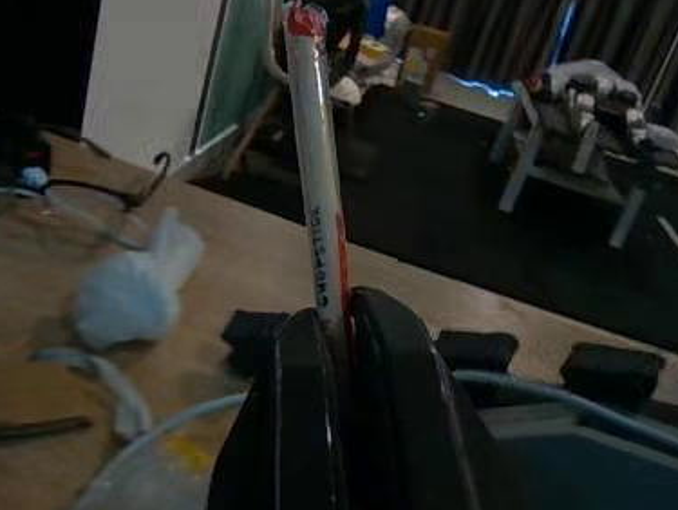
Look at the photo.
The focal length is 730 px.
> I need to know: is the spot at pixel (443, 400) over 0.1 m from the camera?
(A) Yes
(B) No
B
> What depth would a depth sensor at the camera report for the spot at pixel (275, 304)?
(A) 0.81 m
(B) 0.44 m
B
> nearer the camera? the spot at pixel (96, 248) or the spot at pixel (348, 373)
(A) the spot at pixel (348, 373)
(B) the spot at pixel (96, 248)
A
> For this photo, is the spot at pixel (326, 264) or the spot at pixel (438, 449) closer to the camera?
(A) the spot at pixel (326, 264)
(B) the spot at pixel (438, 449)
B
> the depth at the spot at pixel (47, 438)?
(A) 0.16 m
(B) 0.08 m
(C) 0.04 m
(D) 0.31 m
D
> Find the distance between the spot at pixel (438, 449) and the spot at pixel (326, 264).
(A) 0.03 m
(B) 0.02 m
A
